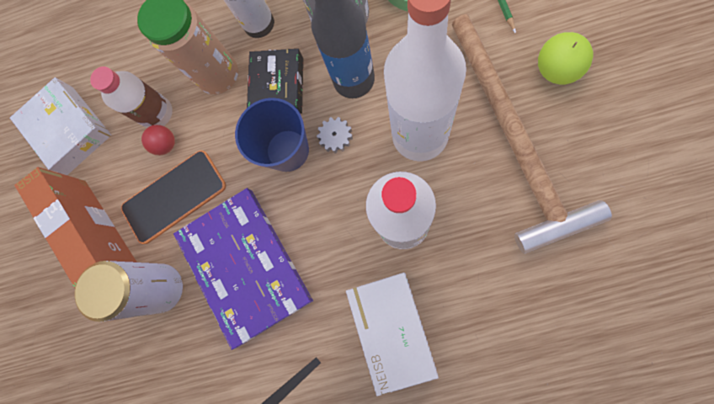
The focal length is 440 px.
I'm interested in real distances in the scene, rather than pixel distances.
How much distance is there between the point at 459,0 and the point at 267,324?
0.514m

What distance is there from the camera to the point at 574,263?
0.538 metres

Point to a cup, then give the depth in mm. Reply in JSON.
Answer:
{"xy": [272, 135], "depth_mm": 606}

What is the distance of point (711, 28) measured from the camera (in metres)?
0.566

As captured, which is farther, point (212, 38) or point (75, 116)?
point (75, 116)

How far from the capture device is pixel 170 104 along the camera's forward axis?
25.20 inches

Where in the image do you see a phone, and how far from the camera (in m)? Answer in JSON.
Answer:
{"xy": [173, 197], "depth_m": 0.609}

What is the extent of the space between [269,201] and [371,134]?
0.169 metres

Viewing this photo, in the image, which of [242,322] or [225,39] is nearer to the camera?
[242,322]

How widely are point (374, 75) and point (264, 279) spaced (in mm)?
312

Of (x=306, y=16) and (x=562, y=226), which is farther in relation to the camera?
(x=306, y=16)

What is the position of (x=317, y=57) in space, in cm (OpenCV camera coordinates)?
(-5.8, -20.8, 62.7)

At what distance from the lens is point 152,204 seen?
61.0 centimetres

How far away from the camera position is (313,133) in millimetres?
608

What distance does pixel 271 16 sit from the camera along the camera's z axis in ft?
2.074

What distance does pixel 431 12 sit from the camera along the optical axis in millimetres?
293

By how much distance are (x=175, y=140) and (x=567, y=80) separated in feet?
1.762

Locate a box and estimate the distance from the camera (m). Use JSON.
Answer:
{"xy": [60, 127], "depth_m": 0.618}

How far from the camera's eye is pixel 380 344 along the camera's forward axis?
491mm

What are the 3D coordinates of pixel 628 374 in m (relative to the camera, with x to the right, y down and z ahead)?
(0.318, 0.203, 0.510)
